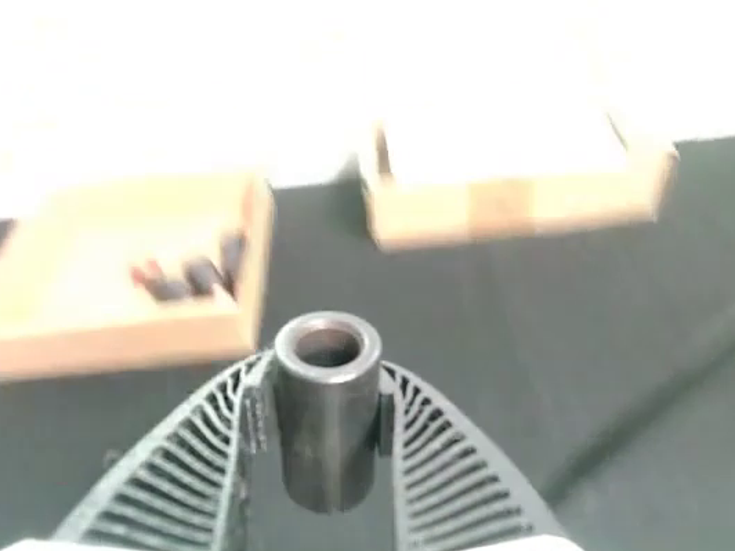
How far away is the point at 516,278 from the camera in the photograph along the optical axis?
37.4cm

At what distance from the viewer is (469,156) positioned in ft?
1.343

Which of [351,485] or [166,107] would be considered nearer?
[351,485]

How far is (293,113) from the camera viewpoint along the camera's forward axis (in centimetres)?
46.8

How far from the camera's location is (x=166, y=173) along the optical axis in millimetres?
440

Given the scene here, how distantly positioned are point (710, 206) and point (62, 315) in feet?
1.365

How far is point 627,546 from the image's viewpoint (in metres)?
0.258

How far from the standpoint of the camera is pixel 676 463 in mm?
281

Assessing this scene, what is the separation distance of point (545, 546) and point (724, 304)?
0.316 meters

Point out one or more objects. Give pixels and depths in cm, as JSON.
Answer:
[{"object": "dark cylindrical sleeve", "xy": [323, 421], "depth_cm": 11.5}]

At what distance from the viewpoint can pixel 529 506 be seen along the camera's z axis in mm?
88

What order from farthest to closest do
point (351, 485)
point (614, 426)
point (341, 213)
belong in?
point (341, 213) → point (614, 426) → point (351, 485)

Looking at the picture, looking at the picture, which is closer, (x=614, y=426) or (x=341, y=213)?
(x=614, y=426)

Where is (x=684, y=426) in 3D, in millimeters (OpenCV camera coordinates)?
(148, 71, 294)

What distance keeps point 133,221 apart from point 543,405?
1.013 feet

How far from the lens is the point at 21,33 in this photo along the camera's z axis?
1.342 ft

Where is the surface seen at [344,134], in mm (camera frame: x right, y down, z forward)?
(-18, -109, 485)

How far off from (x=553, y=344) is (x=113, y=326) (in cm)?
23.5
